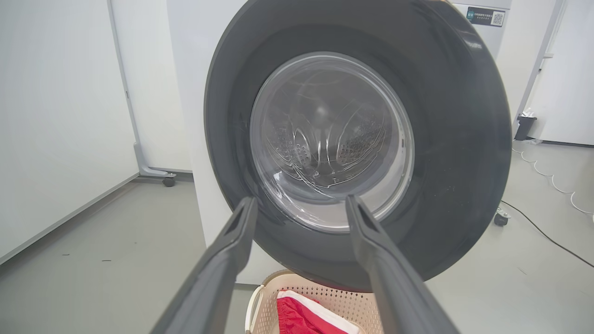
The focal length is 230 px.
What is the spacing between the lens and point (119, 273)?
0.588 m

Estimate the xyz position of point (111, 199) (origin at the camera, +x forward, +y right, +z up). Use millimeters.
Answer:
(861, -721, -152)

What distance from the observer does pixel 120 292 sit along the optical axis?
0.543 meters

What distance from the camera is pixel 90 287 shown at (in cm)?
54.1

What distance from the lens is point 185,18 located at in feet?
1.154

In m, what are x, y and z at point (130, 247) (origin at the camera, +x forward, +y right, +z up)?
(0.674, -0.508, -0.265)

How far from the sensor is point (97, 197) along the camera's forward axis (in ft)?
2.890

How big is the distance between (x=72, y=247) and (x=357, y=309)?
2.662 ft

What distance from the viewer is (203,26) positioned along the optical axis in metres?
0.357

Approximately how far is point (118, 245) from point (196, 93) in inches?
23.56

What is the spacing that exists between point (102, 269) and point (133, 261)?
74 mm

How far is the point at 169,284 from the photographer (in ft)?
1.925

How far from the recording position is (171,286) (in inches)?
22.94

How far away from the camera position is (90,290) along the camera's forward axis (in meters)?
0.534

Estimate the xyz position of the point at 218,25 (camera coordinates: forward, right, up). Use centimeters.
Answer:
(35.8, -12.5, 21.7)

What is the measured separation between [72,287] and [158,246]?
216mm
